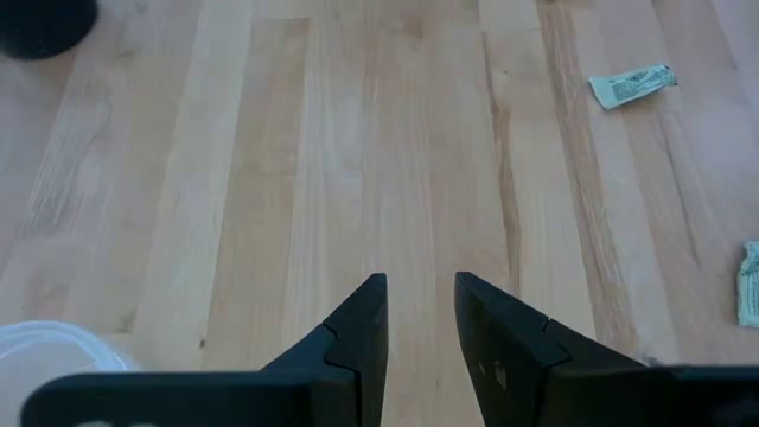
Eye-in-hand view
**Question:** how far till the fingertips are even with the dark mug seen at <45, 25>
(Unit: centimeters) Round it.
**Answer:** about 23 centimeters

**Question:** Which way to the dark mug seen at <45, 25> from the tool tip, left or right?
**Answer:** left

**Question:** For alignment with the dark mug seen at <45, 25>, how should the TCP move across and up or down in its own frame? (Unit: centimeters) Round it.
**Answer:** left: 27 centimeters, up: 9 centimeters

